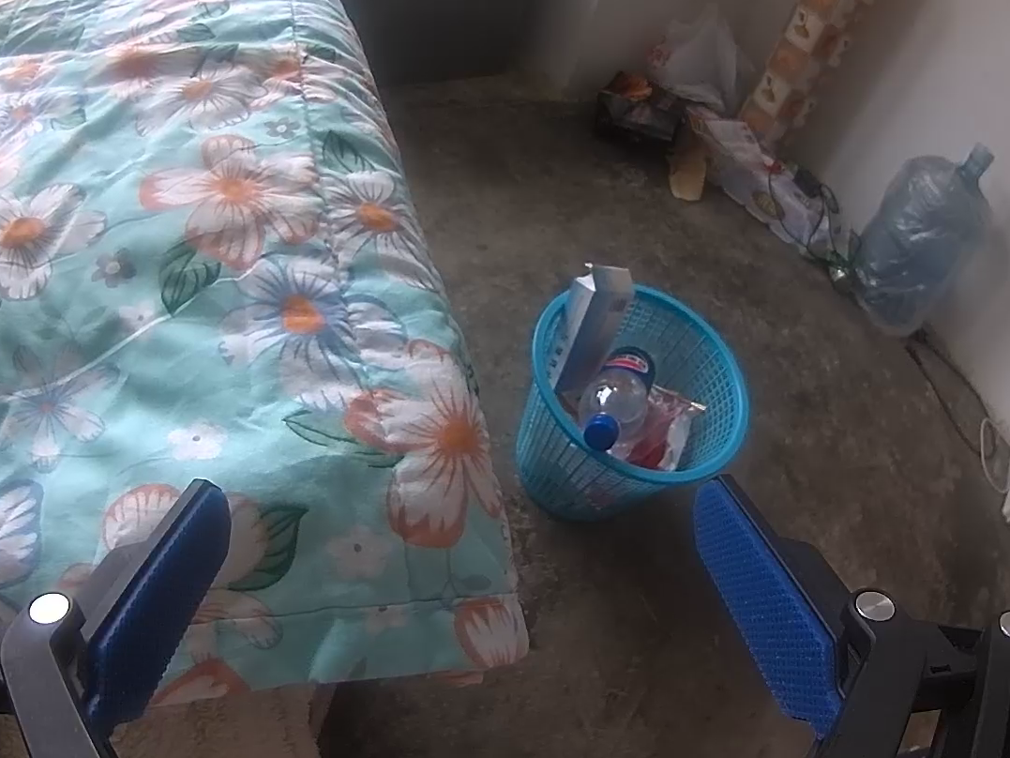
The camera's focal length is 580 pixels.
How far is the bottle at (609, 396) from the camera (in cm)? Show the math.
Real size ≈ 6.5 cm
Endpoints: (585, 390), (647, 407)
Size in the image = √((647 − 585)² + (407 − 390)²) = 64 px
Distance from the camera = focal length × real size ÷ size in the image = 580 × 6.5 ÷ 64 = 58.9 cm
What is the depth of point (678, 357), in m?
0.67
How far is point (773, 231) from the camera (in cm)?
119.5
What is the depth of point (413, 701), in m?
0.53
